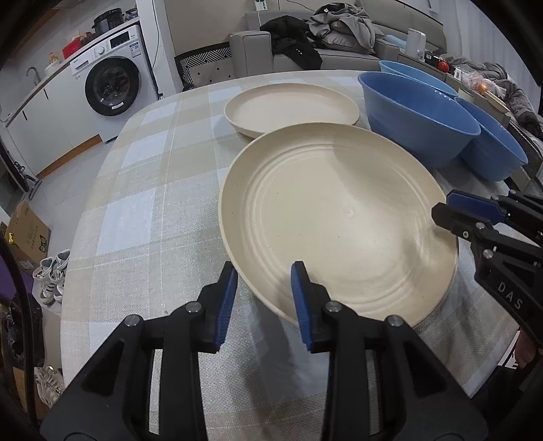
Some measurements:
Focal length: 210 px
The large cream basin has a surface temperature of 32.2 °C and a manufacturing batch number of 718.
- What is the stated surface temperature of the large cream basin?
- 32.2 °C
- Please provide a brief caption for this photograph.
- Robotic grippers at a cream basin
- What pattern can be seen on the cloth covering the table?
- The tablecloth has a pale checked pattern.
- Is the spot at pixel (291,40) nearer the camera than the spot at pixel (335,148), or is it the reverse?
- The spot at pixel (335,148).
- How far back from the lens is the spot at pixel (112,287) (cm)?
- 16.9 cm.
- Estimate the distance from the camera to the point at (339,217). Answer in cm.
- 17.6 cm.
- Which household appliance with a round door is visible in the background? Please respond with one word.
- Washer
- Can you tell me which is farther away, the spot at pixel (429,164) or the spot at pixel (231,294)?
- The spot at pixel (429,164).
